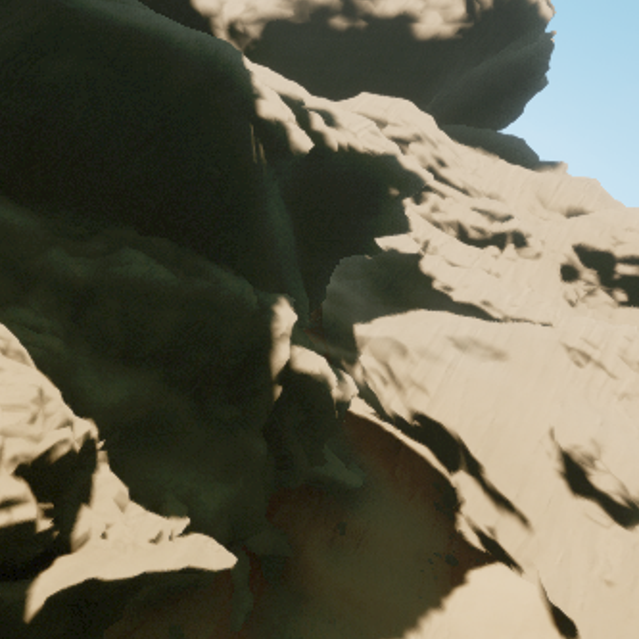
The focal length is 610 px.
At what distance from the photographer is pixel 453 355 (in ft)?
160

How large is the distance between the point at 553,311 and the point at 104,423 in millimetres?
43856

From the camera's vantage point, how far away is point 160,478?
59.9 feet

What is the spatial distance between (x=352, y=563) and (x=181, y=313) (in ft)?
62.9

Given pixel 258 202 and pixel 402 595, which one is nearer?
pixel 258 202

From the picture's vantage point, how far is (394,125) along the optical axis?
6648 centimetres

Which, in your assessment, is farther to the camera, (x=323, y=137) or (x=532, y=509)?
(x=532, y=509)

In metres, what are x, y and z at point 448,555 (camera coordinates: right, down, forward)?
(7.31, 13.83, 39.20)

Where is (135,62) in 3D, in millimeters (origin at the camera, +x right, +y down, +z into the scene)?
(-8028, -11218, 25051)

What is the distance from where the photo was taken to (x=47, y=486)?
13.3 metres

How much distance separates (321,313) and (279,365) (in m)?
35.1

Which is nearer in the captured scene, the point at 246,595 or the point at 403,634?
the point at 246,595

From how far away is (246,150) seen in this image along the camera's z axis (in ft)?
91.5

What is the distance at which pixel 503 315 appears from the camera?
52.6m

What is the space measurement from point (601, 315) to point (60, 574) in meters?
55.0

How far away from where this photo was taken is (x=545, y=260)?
59102 millimetres

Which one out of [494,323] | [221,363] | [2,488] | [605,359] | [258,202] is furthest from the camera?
[494,323]

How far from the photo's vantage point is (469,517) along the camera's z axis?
4247 cm

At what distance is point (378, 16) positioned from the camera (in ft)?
256

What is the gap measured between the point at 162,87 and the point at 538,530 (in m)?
32.3

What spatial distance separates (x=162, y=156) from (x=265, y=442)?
543 inches

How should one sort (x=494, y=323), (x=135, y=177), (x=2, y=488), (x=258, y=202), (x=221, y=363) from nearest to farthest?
(x=2, y=488), (x=221, y=363), (x=135, y=177), (x=258, y=202), (x=494, y=323)

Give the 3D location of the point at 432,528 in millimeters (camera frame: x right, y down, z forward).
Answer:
(6738, 12853, 40907)
